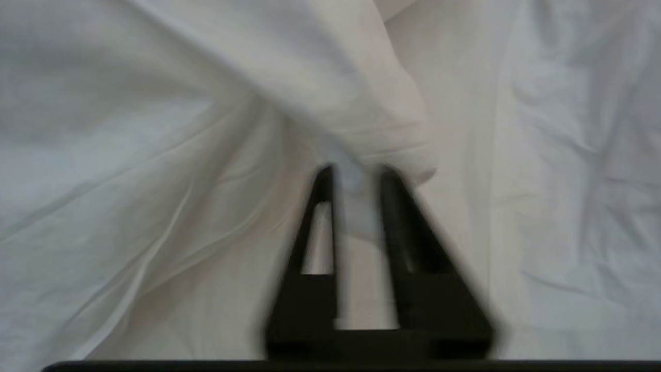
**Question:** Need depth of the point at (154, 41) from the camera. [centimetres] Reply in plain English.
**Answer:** The depth of the point at (154, 41) is 12.4 centimetres.

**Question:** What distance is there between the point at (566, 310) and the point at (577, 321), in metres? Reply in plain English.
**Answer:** The point at (566, 310) and the point at (577, 321) sit about 0.009 metres from each other.

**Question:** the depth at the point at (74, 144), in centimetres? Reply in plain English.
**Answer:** In this image, the depth of the point at (74, 144) is roughly 14.6 centimetres.

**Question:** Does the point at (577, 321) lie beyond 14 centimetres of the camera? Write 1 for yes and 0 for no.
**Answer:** 1

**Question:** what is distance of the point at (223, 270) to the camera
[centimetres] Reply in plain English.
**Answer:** Relative to the camera, the point at (223, 270) sits at a depth of 26.1 centimetres.

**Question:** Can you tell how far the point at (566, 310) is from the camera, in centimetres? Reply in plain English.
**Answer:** The point at (566, 310) has a depth from the camera of 22.5 centimetres.

